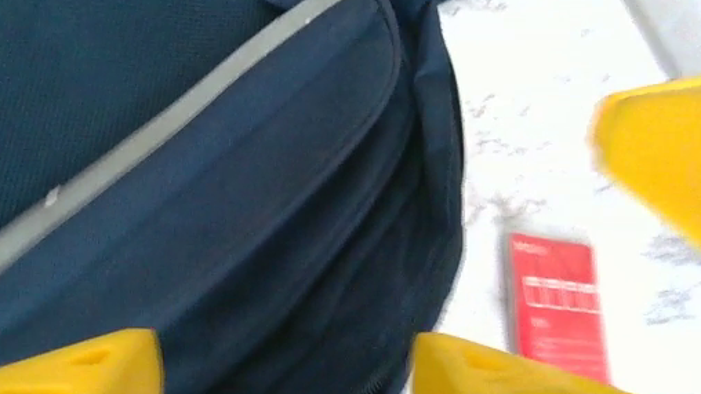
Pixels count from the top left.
To move the red booklet toward the frame edge it is already nearest, should the wrist yaw left or right?
Answer:
left
If you were moving the red booklet instead, would you move it left or right, as the camera sees it, to put it dead centre?
Answer:
left
